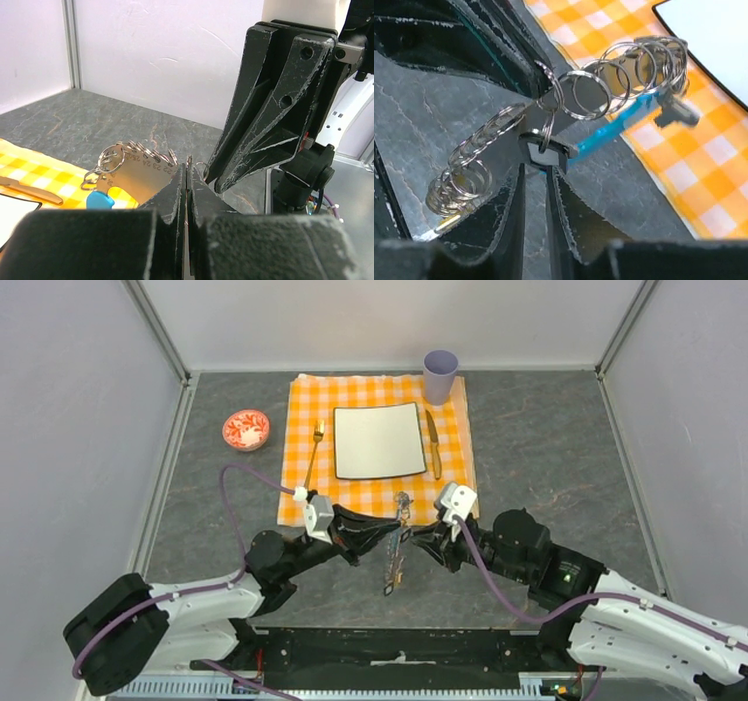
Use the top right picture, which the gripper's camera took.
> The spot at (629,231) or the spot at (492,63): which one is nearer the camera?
The spot at (629,231).
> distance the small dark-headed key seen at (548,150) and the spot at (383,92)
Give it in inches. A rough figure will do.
13 in.
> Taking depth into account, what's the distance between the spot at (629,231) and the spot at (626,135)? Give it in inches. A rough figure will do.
12 in.
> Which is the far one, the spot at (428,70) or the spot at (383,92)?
The spot at (383,92).
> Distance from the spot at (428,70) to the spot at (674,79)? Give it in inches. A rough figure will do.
4 in.
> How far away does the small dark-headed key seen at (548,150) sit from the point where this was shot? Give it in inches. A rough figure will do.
6 in.
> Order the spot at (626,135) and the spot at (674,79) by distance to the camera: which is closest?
The spot at (674,79).
